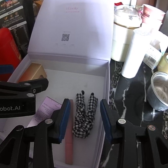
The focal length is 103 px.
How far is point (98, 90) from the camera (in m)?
0.24
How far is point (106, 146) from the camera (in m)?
0.16
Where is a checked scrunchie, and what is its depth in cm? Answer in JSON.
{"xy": [85, 117], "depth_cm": 17.5}
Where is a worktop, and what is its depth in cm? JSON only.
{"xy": [134, 94], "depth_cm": 23.2}
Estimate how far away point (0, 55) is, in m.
0.17
